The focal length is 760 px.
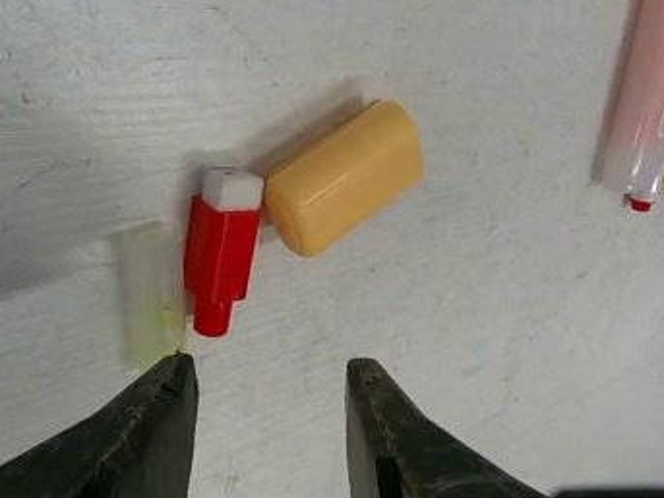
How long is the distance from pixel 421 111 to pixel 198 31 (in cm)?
7.2

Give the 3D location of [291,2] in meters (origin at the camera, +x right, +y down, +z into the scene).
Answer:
(-0.009, -0.055, 0.174)

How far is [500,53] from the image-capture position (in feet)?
0.725

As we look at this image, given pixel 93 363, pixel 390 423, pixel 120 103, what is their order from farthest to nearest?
pixel 93 363, pixel 120 103, pixel 390 423

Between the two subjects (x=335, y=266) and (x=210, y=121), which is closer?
(x=210, y=121)

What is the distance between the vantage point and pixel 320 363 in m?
0.229

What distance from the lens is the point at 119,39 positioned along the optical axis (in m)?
0.153

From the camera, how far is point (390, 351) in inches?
9.75

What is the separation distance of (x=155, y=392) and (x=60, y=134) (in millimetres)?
63

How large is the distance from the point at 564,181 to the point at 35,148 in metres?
0.181

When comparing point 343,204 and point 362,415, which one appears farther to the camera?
point 343,204

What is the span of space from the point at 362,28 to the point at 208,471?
13.1cm

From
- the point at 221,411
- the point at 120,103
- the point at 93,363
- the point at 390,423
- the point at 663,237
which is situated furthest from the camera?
the point at 663,237

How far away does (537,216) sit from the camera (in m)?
0.266

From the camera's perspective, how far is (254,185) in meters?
0.174

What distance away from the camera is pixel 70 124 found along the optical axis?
0.504 ft

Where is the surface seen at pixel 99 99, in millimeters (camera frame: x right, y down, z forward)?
(-48, -30, 155)

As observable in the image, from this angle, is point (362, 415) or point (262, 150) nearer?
point (362, 415)

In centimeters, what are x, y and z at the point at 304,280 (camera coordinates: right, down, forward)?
(-0.8, 0.9, 21.2)

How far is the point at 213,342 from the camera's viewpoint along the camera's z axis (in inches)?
7.89

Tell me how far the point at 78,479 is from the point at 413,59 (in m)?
0.149

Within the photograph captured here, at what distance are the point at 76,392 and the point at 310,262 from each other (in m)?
0.070

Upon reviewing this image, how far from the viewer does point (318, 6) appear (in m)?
0.178
